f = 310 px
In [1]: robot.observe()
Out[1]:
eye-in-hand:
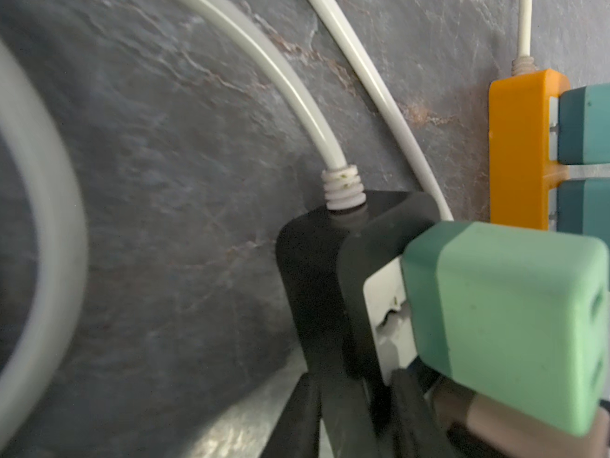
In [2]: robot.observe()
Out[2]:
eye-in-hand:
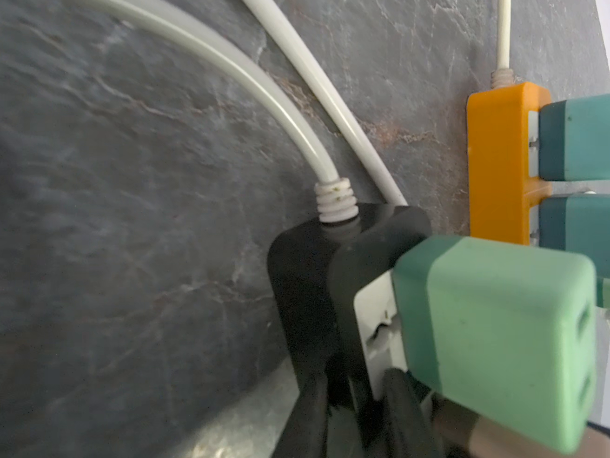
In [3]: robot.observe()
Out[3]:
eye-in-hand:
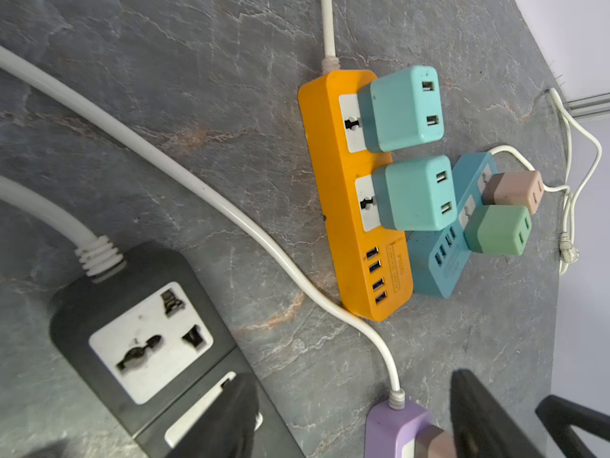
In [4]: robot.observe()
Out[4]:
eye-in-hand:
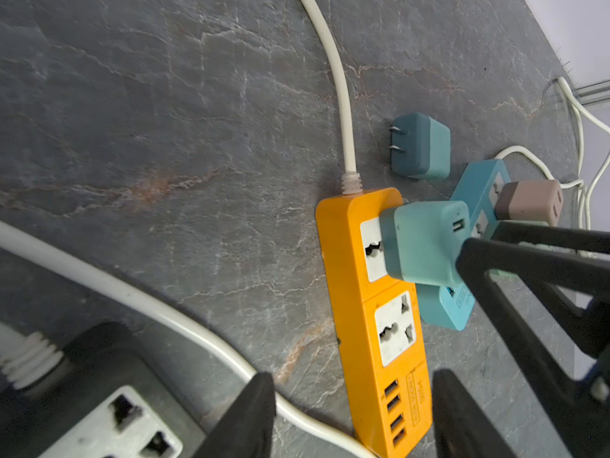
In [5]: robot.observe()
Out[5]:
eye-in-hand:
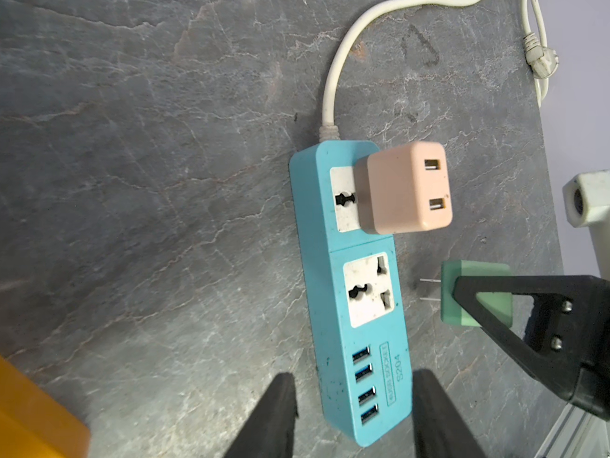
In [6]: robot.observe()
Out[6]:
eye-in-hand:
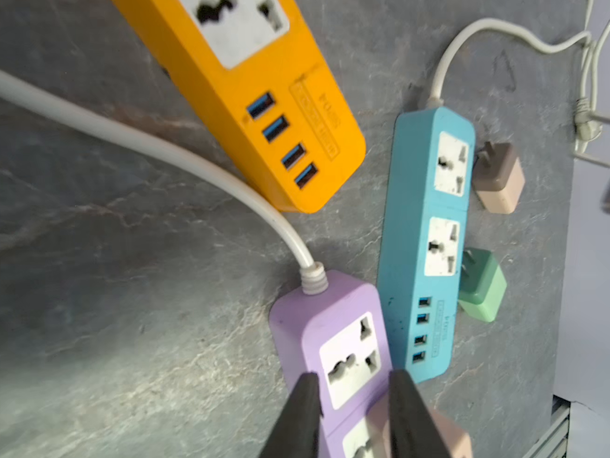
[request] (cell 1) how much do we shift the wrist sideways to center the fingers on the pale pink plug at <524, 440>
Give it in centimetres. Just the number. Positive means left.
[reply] -5.0
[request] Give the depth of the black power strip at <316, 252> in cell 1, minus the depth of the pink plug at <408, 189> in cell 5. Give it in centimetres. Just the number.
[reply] -6.2
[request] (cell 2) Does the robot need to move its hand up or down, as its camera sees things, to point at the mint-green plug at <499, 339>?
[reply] up
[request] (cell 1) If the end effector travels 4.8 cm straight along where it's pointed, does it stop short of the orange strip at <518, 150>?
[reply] Yes
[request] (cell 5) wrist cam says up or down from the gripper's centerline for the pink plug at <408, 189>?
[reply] up
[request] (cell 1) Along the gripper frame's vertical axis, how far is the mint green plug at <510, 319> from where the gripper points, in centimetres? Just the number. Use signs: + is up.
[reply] +3.4
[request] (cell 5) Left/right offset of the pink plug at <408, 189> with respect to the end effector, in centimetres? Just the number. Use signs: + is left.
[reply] -3.0
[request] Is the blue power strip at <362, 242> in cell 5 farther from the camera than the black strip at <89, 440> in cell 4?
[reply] Yes
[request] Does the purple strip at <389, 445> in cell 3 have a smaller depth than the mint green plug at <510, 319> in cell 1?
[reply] No
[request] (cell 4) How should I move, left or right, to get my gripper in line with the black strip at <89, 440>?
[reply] left
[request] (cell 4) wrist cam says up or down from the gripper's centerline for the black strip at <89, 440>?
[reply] down
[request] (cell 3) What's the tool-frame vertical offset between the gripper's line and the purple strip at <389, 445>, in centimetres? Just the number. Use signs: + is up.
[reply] -16.3
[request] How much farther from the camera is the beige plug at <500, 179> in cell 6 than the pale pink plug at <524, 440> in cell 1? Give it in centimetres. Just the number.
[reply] 16.7
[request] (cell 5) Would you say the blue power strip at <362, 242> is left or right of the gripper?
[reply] right
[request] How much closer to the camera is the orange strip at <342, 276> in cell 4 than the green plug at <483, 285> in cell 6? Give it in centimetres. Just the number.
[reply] 5.9
